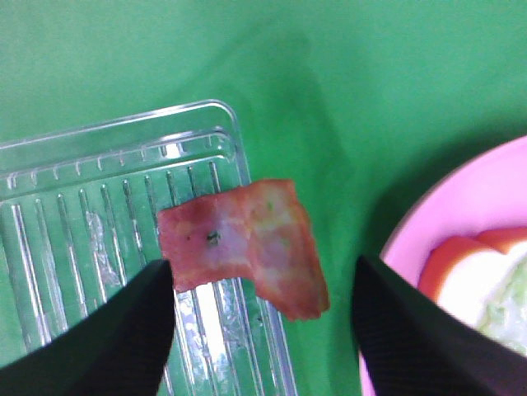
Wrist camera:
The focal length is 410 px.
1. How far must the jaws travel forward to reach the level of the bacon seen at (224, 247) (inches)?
3.1in
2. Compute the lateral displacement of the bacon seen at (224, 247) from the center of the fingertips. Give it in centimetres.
1.8cm left
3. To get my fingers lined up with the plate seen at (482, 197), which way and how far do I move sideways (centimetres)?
11.0cm right
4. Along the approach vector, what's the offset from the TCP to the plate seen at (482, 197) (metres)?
0.083m
